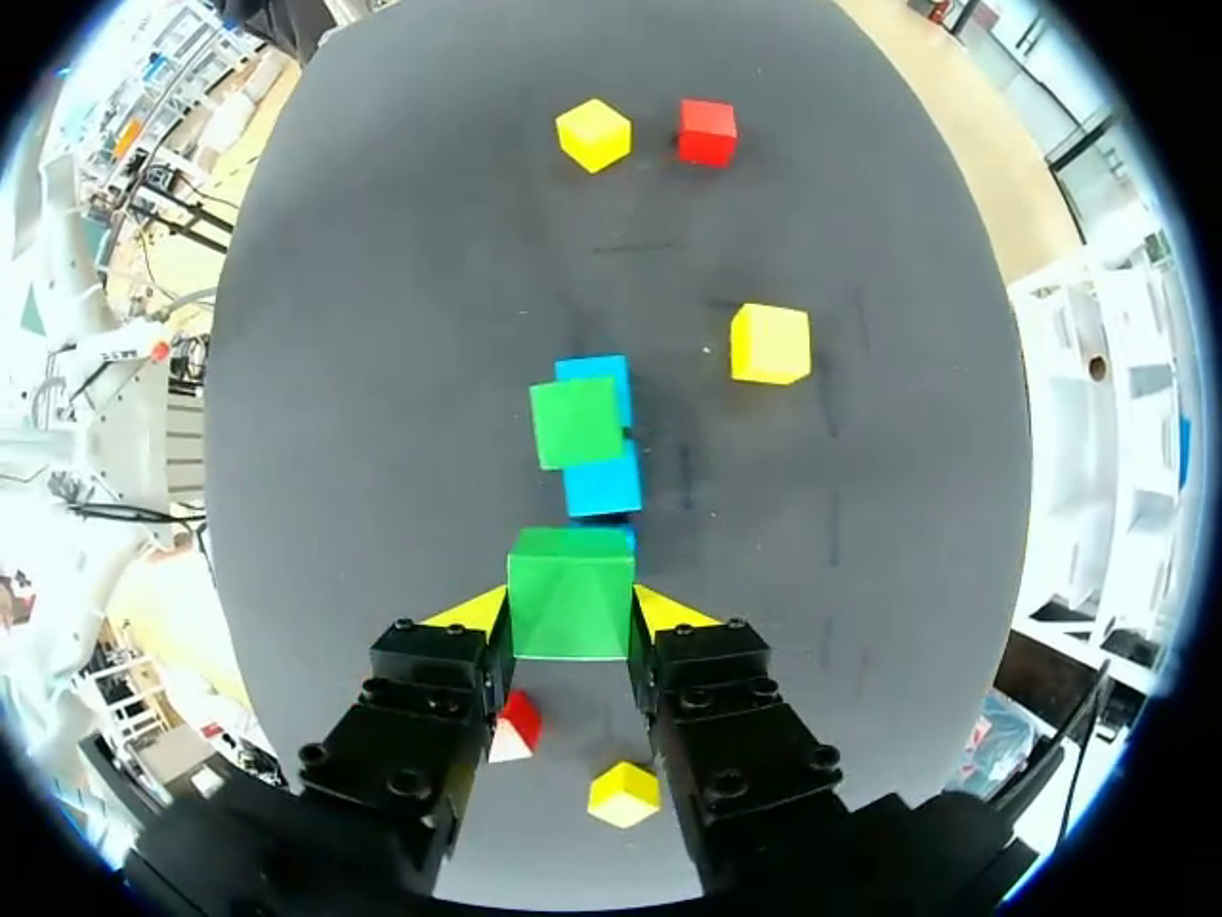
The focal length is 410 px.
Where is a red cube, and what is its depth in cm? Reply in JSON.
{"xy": [707, 123], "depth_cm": 16.5}
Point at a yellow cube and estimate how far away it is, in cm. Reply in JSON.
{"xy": [596, 134], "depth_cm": 17.1}
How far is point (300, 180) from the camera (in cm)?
22.8
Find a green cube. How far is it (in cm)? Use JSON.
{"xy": [569, 574], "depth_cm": 9.2}
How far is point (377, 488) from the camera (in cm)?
21.1
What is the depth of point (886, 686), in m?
0.175
